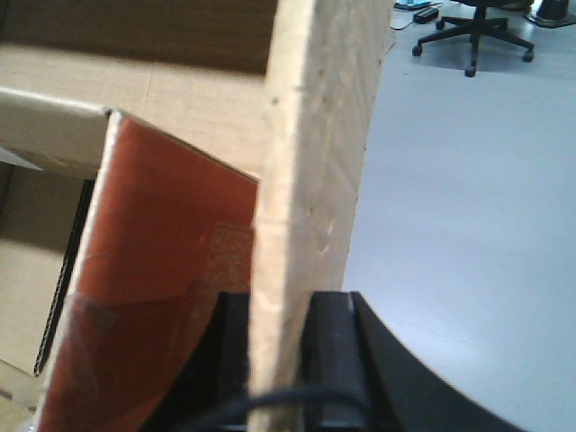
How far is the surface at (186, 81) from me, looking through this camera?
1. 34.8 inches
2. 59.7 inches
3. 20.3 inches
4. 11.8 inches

4. 11.8 inches

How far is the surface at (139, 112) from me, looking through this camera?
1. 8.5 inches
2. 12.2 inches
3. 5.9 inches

2. 12.2 inches

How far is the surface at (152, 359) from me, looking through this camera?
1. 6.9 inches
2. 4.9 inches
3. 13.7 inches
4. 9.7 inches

1. 6.9 inches

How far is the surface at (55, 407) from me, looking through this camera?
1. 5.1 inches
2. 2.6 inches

1. 5.1 inches

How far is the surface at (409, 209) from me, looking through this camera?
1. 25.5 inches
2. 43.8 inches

2. 43.8 inches

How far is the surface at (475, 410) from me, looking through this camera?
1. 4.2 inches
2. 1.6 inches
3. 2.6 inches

3. 2.6 inches

